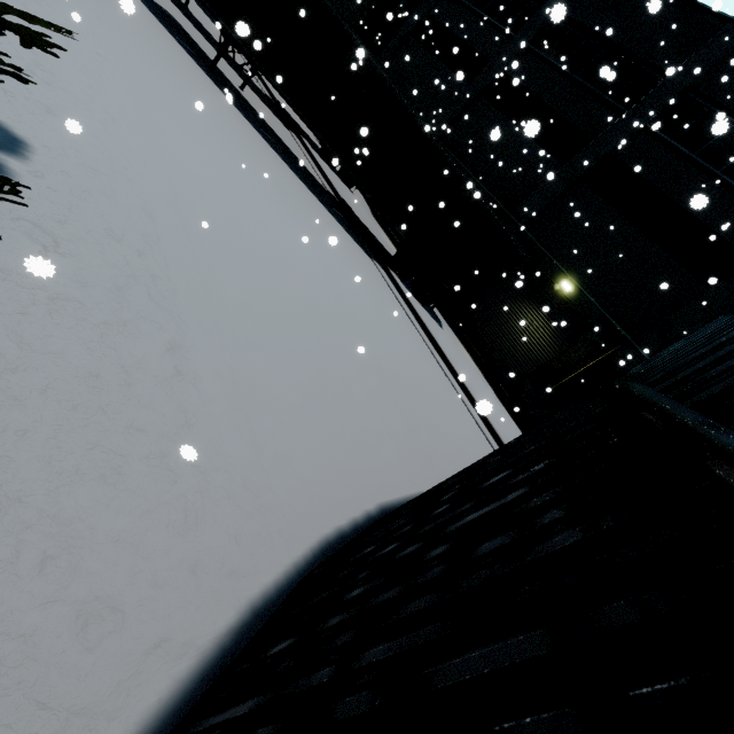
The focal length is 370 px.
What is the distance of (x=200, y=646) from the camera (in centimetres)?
222

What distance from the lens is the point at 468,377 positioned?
483 inches

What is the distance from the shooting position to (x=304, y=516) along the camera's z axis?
3.61 metres

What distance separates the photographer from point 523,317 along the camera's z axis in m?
17.2

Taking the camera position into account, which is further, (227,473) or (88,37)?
(88,37)

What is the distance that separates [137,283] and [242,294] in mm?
1669

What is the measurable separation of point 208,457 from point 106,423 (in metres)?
0.80

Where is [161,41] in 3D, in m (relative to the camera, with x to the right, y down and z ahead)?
(-5.83, -9.21, 10.39)

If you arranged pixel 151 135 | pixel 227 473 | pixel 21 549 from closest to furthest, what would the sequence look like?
pixel 21 549
pixel 227 473
pixel 151 135

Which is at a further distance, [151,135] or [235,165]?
[235,165]

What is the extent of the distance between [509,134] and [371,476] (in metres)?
20.4

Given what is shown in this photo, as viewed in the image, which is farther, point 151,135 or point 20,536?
point 151,135

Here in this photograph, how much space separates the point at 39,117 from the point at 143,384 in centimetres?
366

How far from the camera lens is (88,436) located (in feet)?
8.13

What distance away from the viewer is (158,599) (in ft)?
7.23

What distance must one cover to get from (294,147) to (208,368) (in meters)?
15.5

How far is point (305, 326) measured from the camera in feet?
20.3

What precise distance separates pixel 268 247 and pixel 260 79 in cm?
1947

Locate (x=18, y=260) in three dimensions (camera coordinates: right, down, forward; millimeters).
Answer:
(-2725, -830, 2873)

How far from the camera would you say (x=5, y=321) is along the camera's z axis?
253cm

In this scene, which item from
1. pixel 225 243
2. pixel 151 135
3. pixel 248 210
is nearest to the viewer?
pixel 225 243

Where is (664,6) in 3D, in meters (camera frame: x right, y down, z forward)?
(12.66, -15.35, 15.62)

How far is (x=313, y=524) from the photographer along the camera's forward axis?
11.9 feet
